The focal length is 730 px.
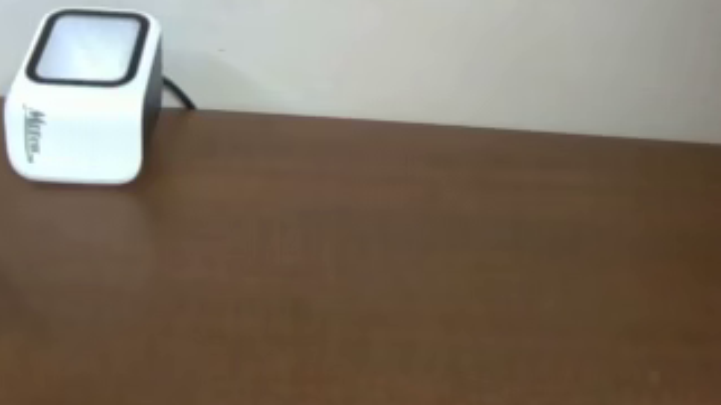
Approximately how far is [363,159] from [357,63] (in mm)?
100

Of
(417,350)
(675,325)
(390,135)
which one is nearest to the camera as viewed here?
(417,350)

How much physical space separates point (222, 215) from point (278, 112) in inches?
7.07

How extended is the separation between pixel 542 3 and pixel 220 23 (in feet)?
0.867

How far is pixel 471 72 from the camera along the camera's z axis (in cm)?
62.1

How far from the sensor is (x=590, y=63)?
62.1cm

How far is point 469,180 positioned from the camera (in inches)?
21.64

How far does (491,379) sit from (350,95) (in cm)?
33.2

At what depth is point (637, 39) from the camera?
2.008 feet

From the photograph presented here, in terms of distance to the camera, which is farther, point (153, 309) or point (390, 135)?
point (390, 135)

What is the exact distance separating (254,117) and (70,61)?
0.169 m

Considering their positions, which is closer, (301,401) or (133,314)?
(301,401)

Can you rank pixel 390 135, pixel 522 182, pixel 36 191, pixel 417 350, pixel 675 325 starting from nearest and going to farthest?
pixel 417 350 → pixel 675 325 → pixel 36 191 → pixel 522 182 → pixel 390 135

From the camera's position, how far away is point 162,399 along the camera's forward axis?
32.8 cm

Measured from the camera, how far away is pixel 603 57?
61.9 centimetres

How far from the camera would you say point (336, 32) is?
1.972ft

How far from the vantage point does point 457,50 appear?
61.1 cm

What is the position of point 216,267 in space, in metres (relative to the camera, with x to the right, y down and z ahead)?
(-0.084, 0.038, 0.421)

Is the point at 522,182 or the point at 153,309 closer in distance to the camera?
the point at 153,309

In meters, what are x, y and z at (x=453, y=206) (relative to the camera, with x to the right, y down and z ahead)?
(0.064, 0.003, 0.508)

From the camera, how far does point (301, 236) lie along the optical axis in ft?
1.505

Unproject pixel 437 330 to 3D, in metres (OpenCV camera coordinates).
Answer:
(0.041, 0.068, 0.389)

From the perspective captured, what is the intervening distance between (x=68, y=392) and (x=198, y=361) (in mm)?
60
